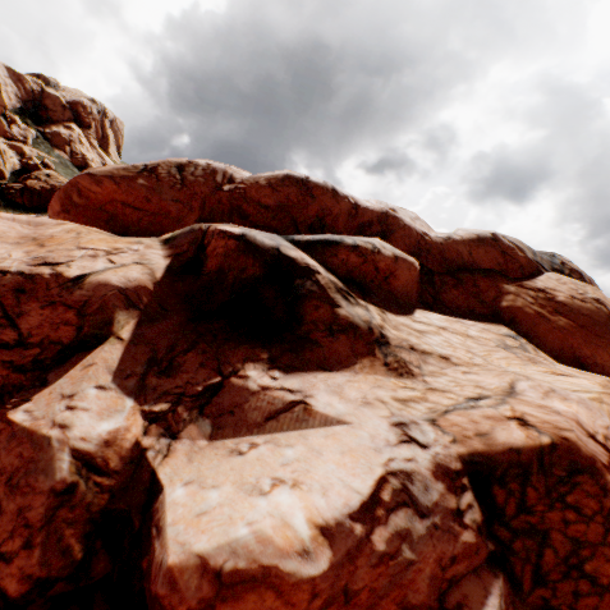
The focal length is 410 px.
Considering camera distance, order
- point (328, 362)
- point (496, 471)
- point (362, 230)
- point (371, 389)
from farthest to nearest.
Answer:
point (362, 230) > point (328, 362) > point (371, 389) > point (496, 471)

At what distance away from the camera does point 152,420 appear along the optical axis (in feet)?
37.1

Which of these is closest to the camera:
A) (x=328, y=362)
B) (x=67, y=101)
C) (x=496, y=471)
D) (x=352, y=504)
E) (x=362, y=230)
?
(x=352, y=504)

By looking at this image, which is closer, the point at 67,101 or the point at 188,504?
the point at 188,504

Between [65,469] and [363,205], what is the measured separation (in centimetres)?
1949

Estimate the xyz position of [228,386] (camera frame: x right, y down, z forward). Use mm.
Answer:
(-2420, 2558, 12826)

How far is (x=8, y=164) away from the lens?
55.4m

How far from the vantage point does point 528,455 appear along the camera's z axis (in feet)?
33.4

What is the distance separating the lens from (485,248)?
25221 mm

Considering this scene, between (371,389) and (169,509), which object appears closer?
(169,509)

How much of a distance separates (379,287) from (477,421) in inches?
377

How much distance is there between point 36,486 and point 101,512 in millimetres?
1571

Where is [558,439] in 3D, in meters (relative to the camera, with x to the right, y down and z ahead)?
(6.15, 3.26, 10.34)

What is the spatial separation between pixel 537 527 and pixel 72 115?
296 ft

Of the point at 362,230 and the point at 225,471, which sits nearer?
the point at 225,471

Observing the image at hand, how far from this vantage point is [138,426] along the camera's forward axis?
36.2 ft

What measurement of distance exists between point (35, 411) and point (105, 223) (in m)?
15.1

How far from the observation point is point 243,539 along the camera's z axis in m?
7.69

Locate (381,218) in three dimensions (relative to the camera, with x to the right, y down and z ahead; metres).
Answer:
(4.32, -4.95, 23.27)

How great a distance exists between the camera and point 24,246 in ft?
51.3

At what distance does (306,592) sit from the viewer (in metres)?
7.18

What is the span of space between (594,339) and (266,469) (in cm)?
1995

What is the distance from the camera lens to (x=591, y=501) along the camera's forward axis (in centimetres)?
947
